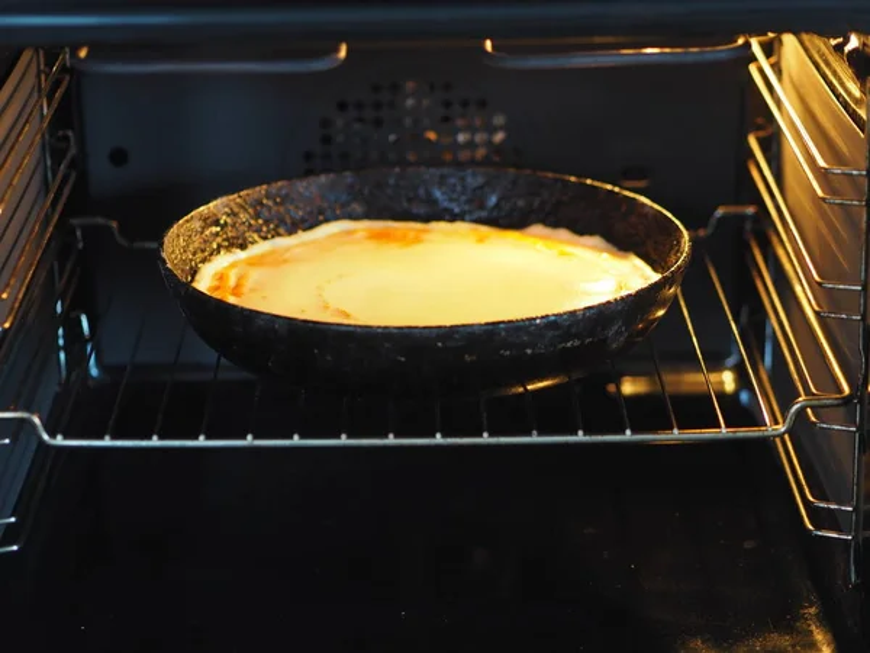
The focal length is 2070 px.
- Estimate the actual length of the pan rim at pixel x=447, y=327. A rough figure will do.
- Probably 279mm.
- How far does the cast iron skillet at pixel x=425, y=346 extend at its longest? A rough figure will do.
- Approximately 264mm.
